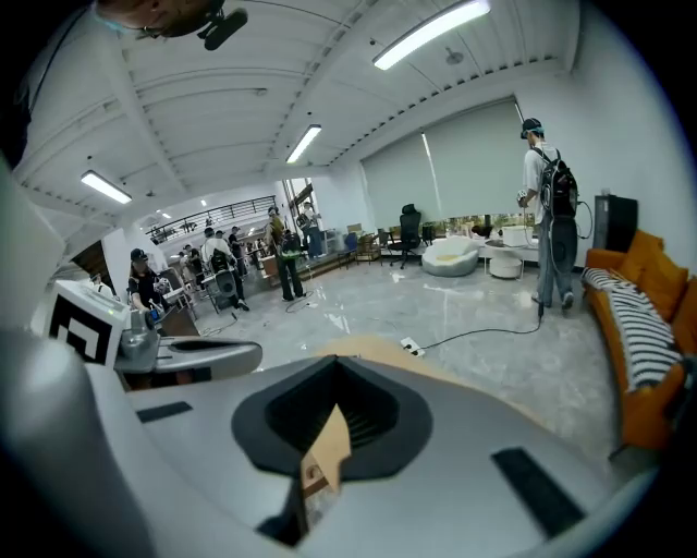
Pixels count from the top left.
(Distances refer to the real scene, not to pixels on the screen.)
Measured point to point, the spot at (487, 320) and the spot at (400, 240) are 2.6 m apart.
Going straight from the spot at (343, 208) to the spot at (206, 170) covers 3.5 m.
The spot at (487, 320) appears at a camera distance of 1.1 m.
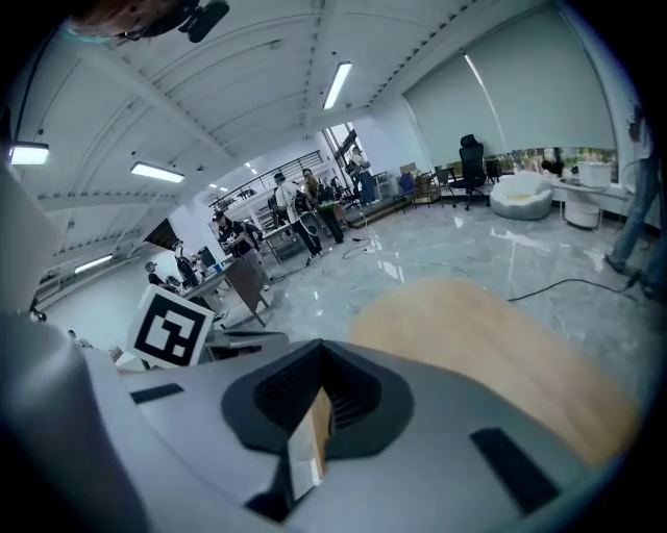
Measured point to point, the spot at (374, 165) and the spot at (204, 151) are 4.5 m apart.
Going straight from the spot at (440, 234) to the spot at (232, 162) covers 4.2 m.
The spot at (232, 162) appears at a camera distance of 2.9 m.
